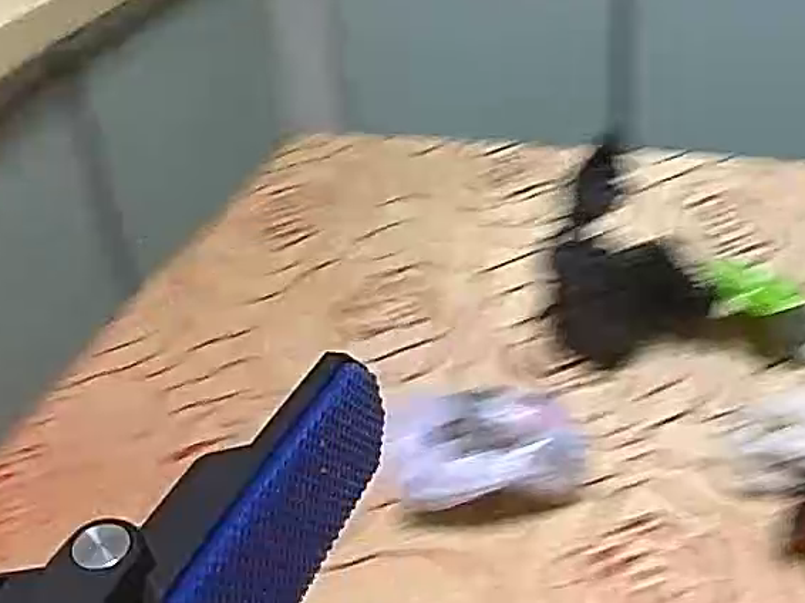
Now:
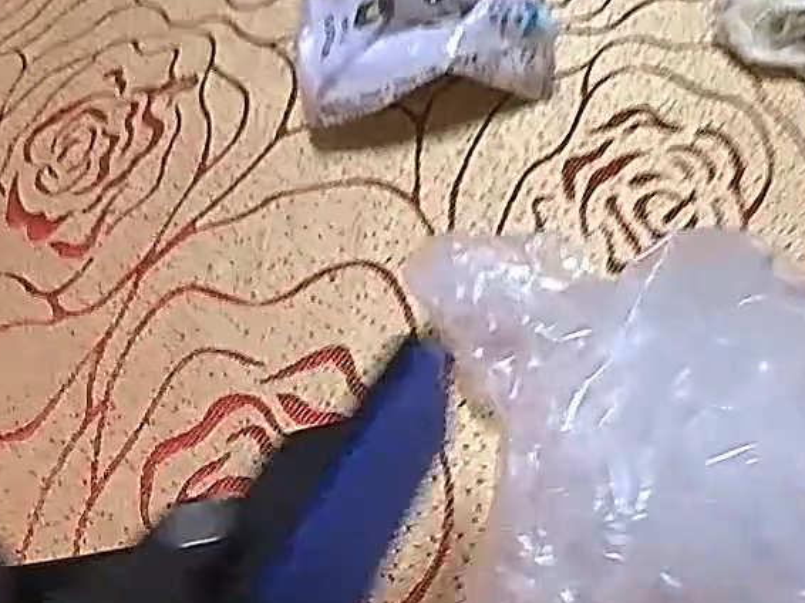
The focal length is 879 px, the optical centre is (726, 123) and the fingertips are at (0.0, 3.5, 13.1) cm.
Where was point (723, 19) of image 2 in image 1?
[720, 445]
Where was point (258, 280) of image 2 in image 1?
out of view
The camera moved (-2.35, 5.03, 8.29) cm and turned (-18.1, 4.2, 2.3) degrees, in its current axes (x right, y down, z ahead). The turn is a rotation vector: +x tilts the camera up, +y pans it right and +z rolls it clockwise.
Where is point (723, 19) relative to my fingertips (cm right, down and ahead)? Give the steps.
In image 1: (720, 445)
Lens distortion: too large to triangulate
Depth ≈ 26.8 cm
Right of the camera = (x - centre x) · depth / focal length = (723 - 726) · 26.8 / 879 = -0.1 cm
Down from the camera = (y - centre y) · depth / focal length = (19 - 123) · 26.8 / 879 = -3.2 cm
From the fingertips = (right, down, depth) - fingertips = (-0.1, -3.2, 26.8) - (0.0, 3.5, 13.1) = (-0.1, -6.7, 13.7) cm
Would the fingertips close on that exact spot? no
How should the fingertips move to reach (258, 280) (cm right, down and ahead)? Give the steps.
In image 1: out of view, so can't triangulate
Depth ≈ 18.6 cm
Right of the camera ≈ -11.2 cm
Down from the camera ≈ 3.8 cm
From the fingertips = (right, down, depth) - fingertips = (-11.2, 3.8, 18.6) - (0.0, 3.5, 13.1) = (-11.2, 0.3, 5.5) cm
Would the fingertips close on that exact spot? no
